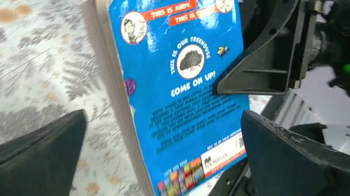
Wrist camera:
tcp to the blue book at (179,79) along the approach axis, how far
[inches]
2.5

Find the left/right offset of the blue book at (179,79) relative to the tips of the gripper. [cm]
1.5 right

